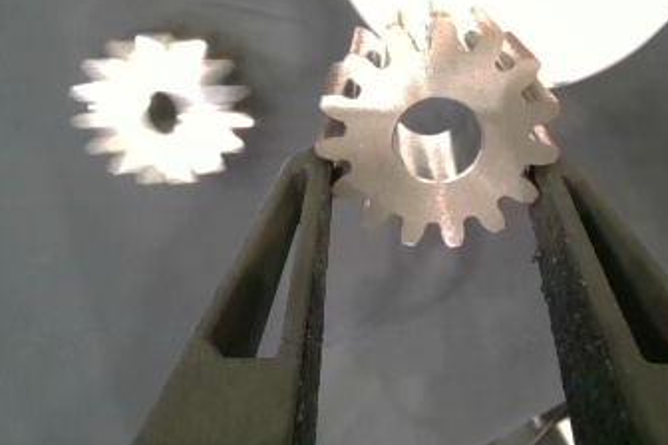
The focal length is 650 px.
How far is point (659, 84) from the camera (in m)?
0.253
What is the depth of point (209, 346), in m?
0.077
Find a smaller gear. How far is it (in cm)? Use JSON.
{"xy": [158, 96], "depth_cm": 20.7}
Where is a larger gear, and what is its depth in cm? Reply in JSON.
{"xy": [444, 169], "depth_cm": 11.9}
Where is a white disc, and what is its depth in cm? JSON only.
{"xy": [585, 0], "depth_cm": 23.2}
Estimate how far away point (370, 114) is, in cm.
10.9
